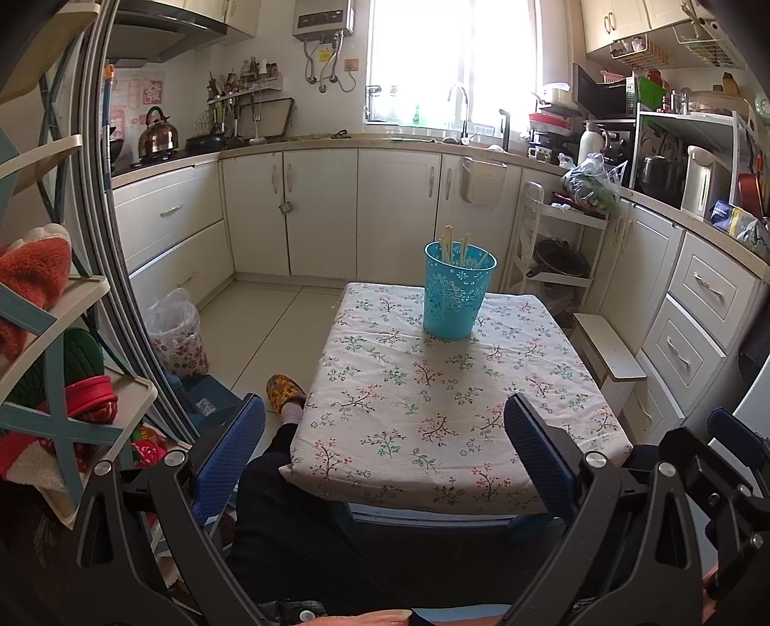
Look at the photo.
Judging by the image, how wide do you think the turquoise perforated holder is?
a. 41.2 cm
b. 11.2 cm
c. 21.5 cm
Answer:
b
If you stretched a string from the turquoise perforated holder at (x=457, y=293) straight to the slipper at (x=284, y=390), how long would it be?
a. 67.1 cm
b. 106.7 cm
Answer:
a
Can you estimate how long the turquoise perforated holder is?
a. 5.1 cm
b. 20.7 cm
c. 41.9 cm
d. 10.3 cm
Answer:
b
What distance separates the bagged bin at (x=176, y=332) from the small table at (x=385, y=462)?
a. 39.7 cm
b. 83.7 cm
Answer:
b
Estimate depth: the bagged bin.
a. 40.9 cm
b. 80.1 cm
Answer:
b
